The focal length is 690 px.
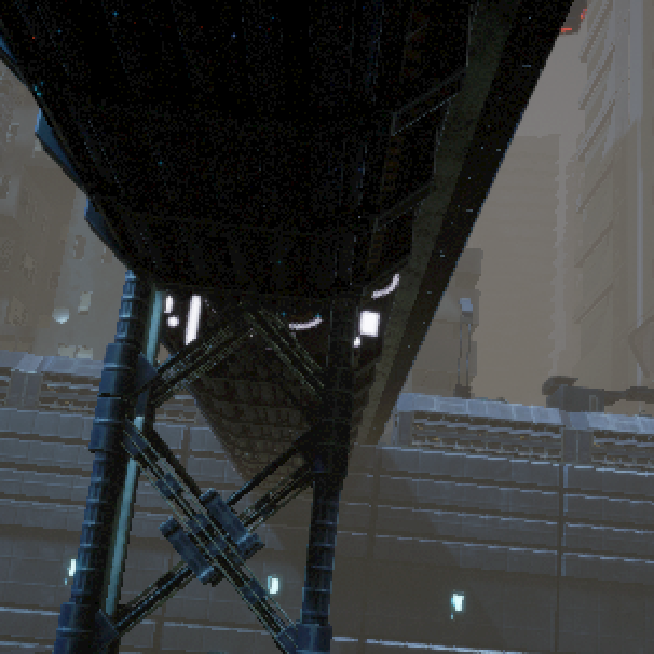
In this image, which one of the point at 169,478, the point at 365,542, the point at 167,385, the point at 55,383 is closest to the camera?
the point at 169,478

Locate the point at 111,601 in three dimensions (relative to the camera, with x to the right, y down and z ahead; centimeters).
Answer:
(-261, 335, 800)

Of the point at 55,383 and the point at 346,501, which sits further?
the point at 55,383

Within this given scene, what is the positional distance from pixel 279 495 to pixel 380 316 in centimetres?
354

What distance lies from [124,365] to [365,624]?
14.7 metres

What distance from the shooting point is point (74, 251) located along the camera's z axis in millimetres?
38071

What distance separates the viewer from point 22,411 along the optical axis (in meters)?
21.8

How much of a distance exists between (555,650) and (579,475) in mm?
5545

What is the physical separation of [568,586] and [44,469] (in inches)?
658

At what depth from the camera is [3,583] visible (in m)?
19.9

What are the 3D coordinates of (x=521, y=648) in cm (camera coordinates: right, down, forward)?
(601, 995, 1962)

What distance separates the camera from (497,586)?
66.1ft

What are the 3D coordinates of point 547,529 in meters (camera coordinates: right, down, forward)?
(6.95, 6.46, 20.65)

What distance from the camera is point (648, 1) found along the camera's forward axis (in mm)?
62052

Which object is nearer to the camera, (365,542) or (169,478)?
(169,478)

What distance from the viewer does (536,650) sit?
19606 millimetres

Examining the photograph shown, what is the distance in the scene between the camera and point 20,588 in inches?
783

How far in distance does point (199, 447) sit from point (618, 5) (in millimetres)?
65945

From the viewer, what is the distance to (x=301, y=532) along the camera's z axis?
20.5 metres

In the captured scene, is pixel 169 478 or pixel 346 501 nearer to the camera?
pixel 169 478

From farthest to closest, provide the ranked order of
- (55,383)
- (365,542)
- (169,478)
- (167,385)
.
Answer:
1. (55,383)
2. (365,542)
3. (167,385)
4. (169,478)

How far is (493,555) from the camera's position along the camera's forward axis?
66.6 feet

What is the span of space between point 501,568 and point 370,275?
15759mm
